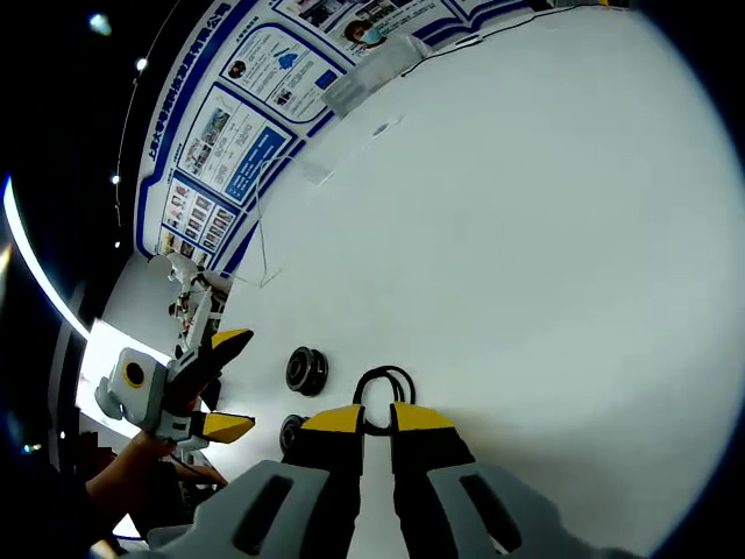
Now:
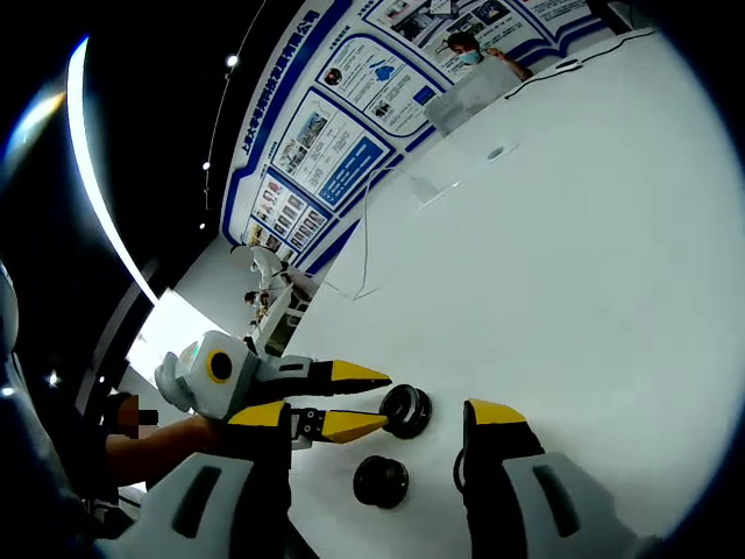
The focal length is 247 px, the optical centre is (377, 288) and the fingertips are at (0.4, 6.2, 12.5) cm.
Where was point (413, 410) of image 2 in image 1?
[309, 367]
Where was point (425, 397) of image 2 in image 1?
[319, 355]
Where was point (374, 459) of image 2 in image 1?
[291, 418]
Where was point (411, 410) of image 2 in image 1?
[307, 368]
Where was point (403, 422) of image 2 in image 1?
[302, 381]
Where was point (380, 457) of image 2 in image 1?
[296, 415]
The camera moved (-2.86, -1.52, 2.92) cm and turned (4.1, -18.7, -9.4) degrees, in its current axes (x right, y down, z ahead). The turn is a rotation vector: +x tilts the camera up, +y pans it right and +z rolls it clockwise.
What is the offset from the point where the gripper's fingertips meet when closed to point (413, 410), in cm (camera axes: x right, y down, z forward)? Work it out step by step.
In image 1: (309, 367)
Lens distortion: too large to triangulate
Estimated depth ≈ 16.0 cm
Right of the camera ≈ 2.6 cm
Down from the camera ≈ 8.7 cm
Offset = (right, down, depth) - fingertips = (2.6, 8.7, 16.0) - (0.4, 6.2, 12.5) = (2.2, 2.5, 3.5) cm
If I closed now, would that point be between the fingertips? no
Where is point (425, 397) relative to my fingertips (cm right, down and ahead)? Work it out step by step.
In image 1: (319, 355)
Lens distortion: too large to triangulate
Estimated depth ≈ 17.4 cm
Right of the camera ≈ 3.7 cm
Down from the camera ≈ 8.4 cm
Offset = (right, down, depth) - fingertips = (3.7, 8.4, 17.4) - (0.4, 6.2, 12.5) = (3.3, 2.2, 4.9) cm
If I closed now, would that point be between the fingertips? no
